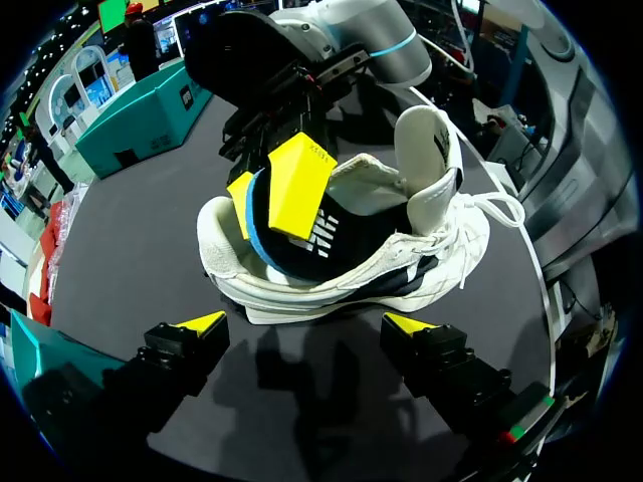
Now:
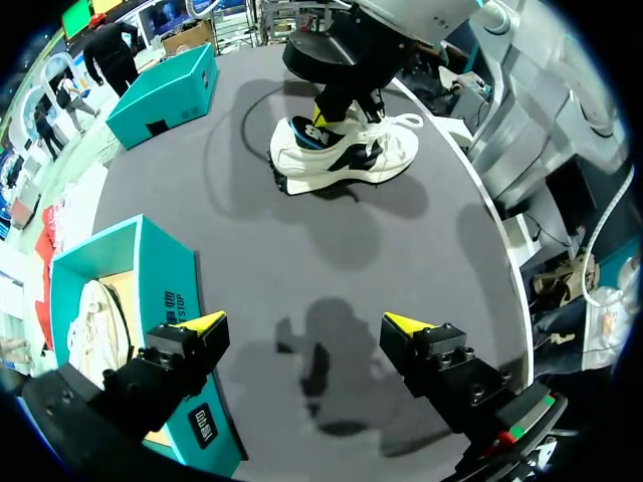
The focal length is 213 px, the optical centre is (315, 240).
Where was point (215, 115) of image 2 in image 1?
[191, 148]
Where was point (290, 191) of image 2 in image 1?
[254, 319]
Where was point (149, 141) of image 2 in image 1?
[120, 172]
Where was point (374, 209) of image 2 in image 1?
hidden
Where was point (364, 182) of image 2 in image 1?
[390, 305]
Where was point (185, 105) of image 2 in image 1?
[153, 134]
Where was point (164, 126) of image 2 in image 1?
[134, 156]
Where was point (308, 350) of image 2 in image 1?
out of view
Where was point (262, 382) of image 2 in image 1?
out of view
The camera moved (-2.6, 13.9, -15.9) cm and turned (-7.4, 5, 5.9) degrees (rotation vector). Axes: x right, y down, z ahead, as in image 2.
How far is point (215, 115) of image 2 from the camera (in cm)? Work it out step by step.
Same point in image 1: (191, 148)
Lens distortion: too large to triangulate
Depth by eye: about 44.8 cm
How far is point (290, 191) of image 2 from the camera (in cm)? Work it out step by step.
Same point in image 1: (254, 319)
Lens distortion: too large to triangulate
Depth by eye: about 34.8 cm
